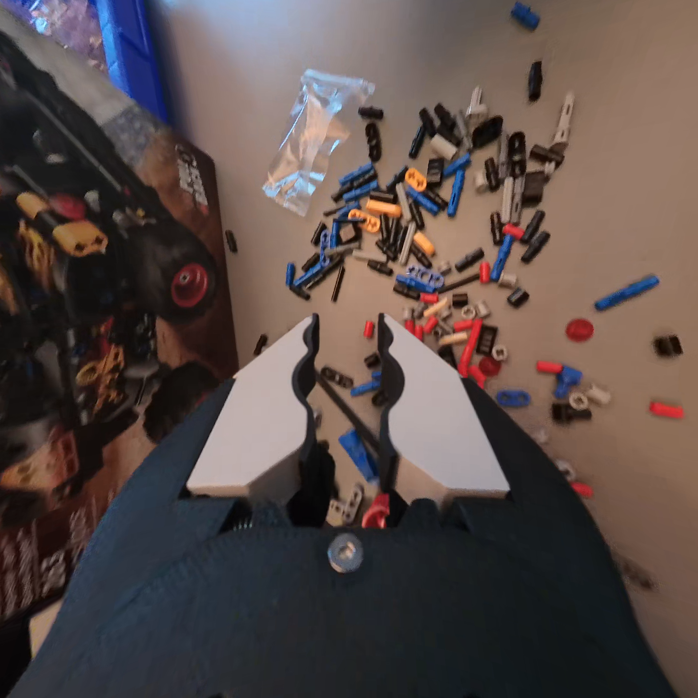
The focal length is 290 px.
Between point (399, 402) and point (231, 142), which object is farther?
point (231, 142)

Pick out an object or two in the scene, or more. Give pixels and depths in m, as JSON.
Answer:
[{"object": "grey table", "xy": [241, 75], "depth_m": 0.229}]

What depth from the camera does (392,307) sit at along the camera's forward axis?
7.26 inches

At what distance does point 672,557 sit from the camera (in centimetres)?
13.3

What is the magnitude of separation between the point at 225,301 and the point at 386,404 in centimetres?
14.6

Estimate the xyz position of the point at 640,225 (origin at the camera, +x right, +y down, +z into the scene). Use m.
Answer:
(0.137, -0.058, 0.138)

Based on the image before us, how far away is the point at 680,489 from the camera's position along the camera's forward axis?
5.22 inches

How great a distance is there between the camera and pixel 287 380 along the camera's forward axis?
9.2 cm

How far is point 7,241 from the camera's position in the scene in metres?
0.121

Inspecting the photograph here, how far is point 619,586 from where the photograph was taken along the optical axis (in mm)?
49

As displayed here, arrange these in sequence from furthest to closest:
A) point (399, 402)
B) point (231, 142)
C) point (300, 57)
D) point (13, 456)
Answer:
point (231, 142) > point (300, 57) > point (13, 456) > point (399, 402)

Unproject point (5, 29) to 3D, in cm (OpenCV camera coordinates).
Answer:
(-15.4, -14.3, 13.1)

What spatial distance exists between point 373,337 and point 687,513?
16.9cm

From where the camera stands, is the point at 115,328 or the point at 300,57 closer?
the point at 115,328

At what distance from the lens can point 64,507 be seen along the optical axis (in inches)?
4.96

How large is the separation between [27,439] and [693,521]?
0.287 metres

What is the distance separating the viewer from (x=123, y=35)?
21.0 cm

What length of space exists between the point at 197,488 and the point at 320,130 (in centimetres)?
20.8
